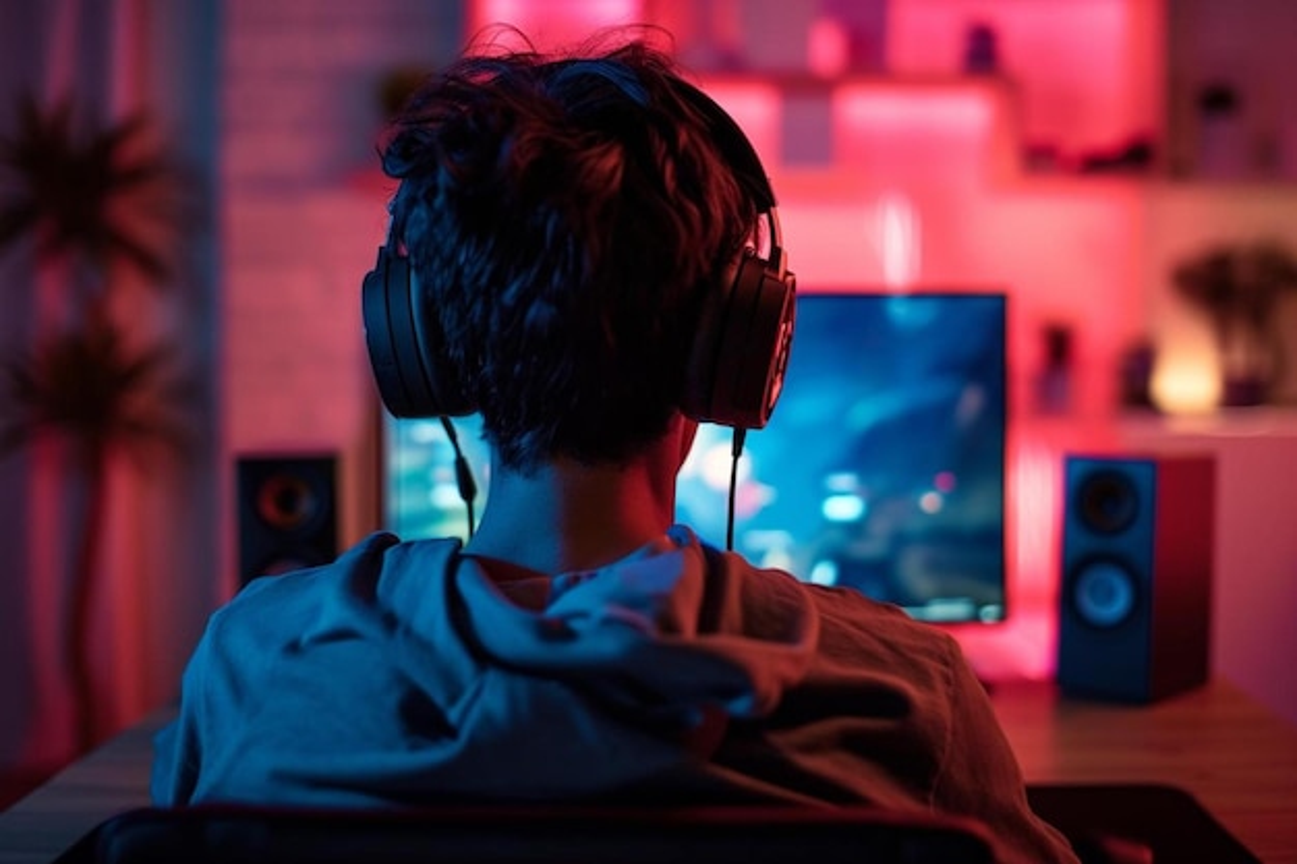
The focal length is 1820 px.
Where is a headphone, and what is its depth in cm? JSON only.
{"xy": [713, 357], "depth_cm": 94.1}
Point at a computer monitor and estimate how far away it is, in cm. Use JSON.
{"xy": [825, 458], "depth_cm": 156.8}
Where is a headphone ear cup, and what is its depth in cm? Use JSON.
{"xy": [742, 349], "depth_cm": 95.7}
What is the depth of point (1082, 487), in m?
1.565
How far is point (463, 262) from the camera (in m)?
0.916
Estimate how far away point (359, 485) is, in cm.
164.6
